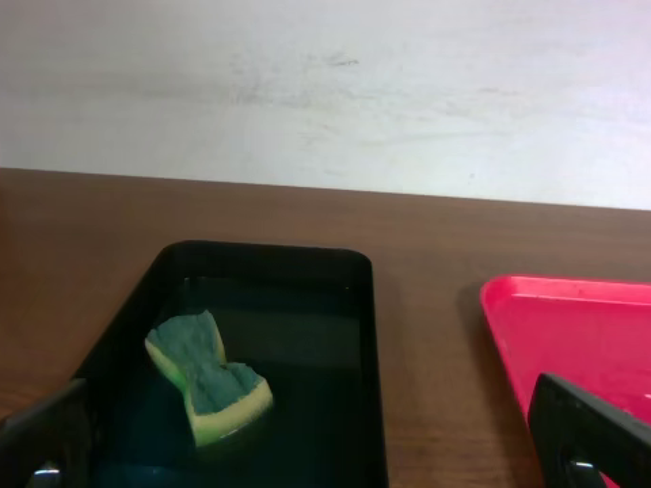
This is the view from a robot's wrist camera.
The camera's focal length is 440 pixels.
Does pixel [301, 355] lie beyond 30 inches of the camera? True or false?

false

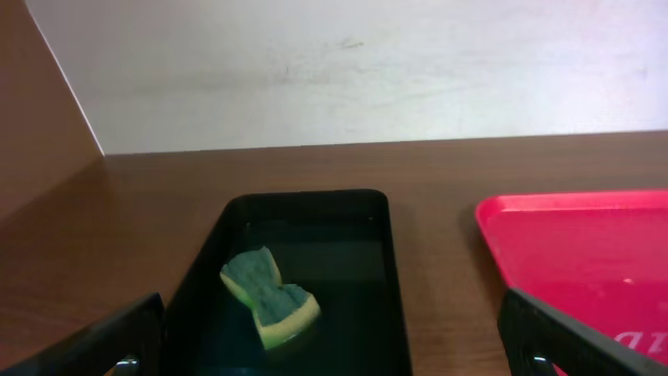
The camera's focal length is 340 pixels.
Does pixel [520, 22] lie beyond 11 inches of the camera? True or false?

true

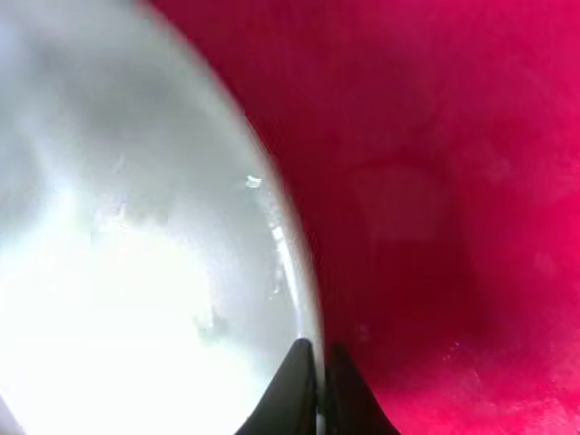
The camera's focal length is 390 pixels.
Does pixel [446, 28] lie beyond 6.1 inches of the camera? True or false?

false

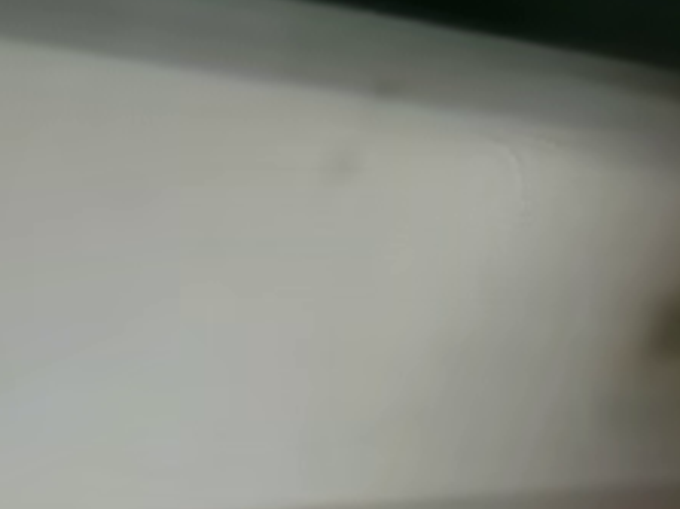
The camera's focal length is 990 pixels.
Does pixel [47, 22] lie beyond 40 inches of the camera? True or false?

false

